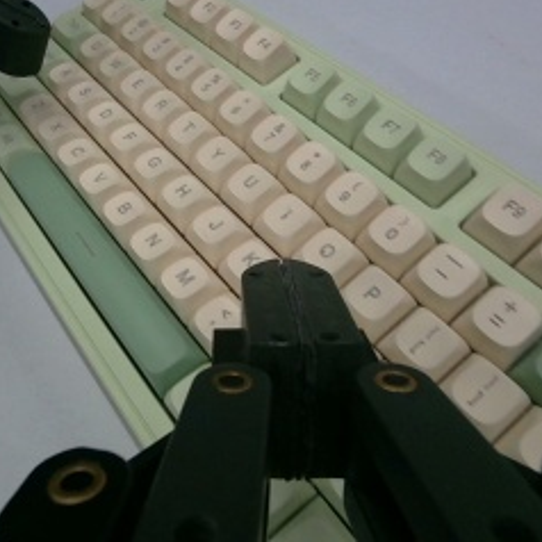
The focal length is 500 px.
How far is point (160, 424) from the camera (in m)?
0.135
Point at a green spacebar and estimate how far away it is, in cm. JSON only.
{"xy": [160, 345], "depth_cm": 14.6}
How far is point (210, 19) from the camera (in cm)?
21.3
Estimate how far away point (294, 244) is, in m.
0.158
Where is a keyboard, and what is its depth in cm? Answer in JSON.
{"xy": [196, 153], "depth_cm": 18.3}
